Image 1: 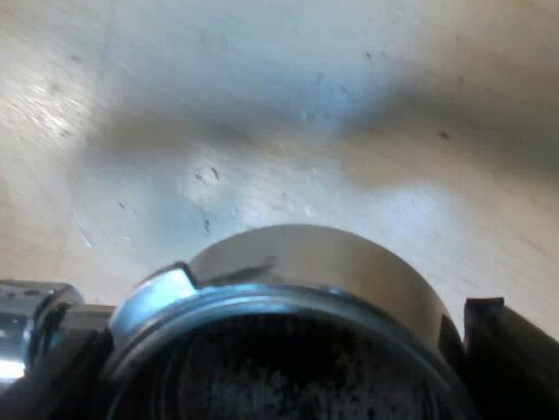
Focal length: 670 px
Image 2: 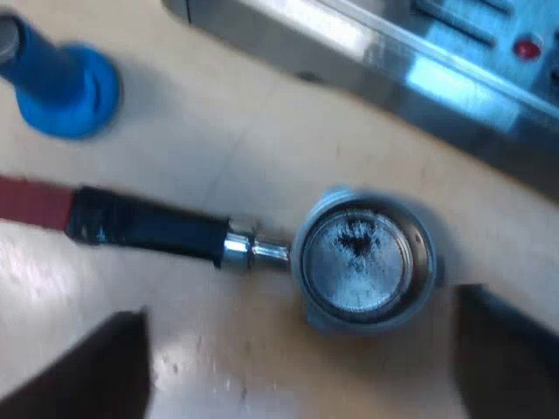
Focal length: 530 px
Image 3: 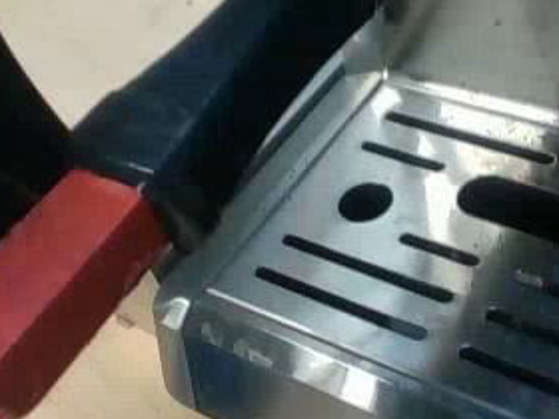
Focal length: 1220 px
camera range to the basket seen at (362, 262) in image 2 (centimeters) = 24.3
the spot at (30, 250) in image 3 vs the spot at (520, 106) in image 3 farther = spot at (520, 106) in image 3
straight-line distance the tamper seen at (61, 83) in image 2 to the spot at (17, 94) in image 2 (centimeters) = 3.6
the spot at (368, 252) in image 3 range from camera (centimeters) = 39.2
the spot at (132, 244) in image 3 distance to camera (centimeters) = 24.7
